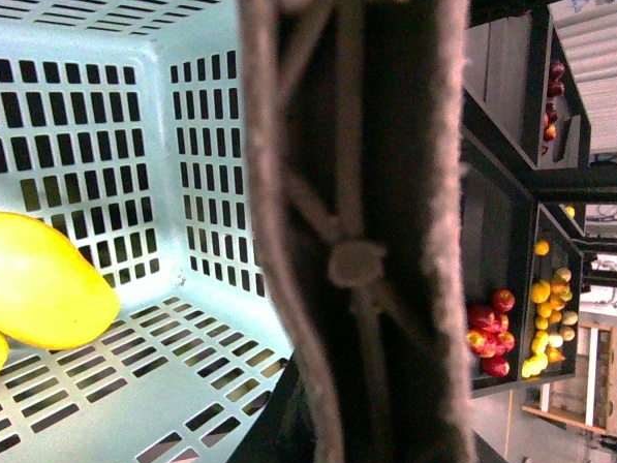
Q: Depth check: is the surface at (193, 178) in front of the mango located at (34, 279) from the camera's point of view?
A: Nope.
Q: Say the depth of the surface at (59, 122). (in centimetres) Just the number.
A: 27.3
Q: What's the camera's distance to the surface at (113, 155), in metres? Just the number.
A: 0.303
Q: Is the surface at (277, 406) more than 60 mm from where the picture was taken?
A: Yep.
